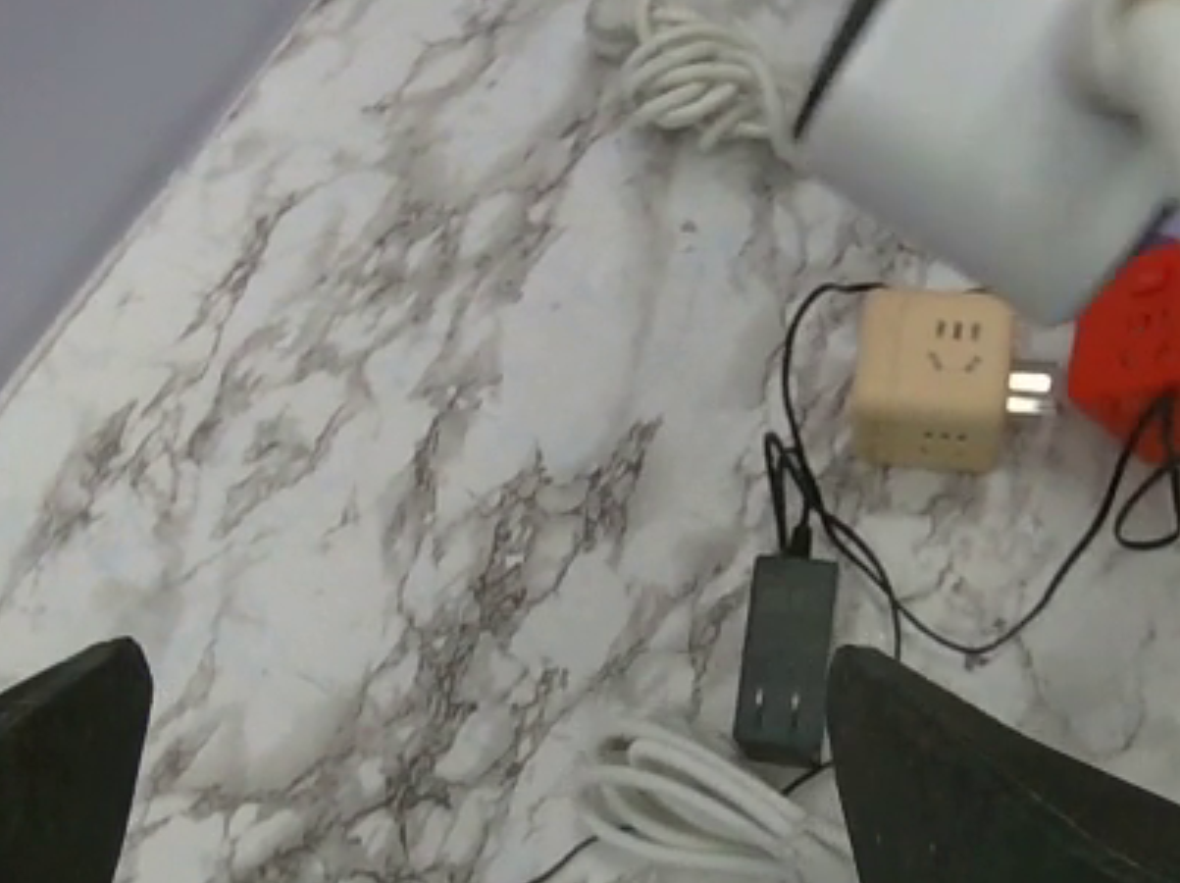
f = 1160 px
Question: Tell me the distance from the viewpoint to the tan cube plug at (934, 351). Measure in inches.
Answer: Roughly 17.4 inches.

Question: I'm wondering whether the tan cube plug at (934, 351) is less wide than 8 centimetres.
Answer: yes

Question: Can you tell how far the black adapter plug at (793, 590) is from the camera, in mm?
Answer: About 438 millimetres.

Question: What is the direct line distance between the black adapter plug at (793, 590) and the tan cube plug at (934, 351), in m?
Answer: It's about 0.107 metres.

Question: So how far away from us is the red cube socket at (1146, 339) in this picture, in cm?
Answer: Looks like 41.8 centimetres.

